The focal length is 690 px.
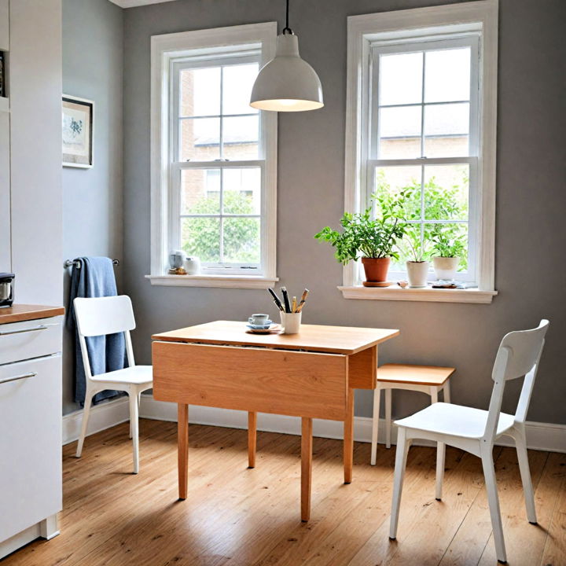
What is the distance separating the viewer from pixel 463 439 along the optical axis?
251 cm

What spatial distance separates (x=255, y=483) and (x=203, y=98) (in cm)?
247

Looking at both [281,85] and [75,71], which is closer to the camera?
[281,85]

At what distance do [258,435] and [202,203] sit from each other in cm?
152

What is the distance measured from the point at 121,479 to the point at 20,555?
0.83 m

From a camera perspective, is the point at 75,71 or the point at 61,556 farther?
the point at 75,71

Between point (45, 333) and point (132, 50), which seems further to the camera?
point (132, 50)

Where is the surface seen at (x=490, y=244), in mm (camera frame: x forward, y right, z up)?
(3770, 1137, 213)

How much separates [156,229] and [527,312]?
2326 mm

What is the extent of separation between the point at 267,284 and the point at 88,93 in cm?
159

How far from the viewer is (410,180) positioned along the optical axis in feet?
13.3

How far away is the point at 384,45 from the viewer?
4055mm

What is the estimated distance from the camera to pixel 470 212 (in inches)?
155

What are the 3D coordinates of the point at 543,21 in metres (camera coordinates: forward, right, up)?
(3.62, 1.37, 1.37)

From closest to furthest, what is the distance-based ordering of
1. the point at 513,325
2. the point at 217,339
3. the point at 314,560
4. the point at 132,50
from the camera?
the point at 314,560 < the point at 217,339 < the point at 513,325 < the point at 132,50

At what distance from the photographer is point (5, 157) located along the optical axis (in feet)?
9.34

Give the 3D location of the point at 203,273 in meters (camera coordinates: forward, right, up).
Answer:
(4.48, -0.51, 0.06)

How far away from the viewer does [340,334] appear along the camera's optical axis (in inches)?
125

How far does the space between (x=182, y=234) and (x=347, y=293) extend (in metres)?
1.22

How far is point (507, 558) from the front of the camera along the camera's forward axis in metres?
2.52

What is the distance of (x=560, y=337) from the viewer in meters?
3.68

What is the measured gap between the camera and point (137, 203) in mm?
4523

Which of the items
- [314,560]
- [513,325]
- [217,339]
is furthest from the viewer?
[513,325]
